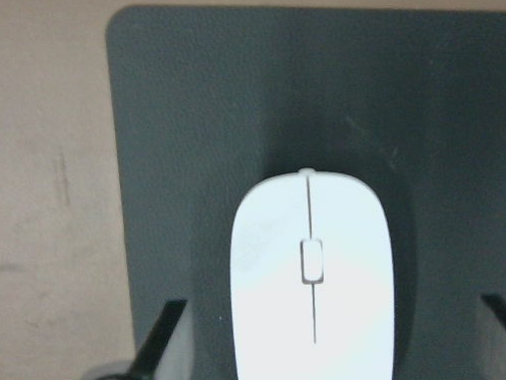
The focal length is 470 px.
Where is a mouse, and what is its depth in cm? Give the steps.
Location: (312, 269)
Edge pixels: (229, 274), (393, 274)
Span in pixels = 393 − 229 = 164 px
Physical span ≈ 5.6 cm
Depth = focal length × physical span / span in pixels = 470 × 5.6 / 164 = 16.0 cm
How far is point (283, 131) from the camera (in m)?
0.168
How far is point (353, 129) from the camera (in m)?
0.168
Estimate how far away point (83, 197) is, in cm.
17.2
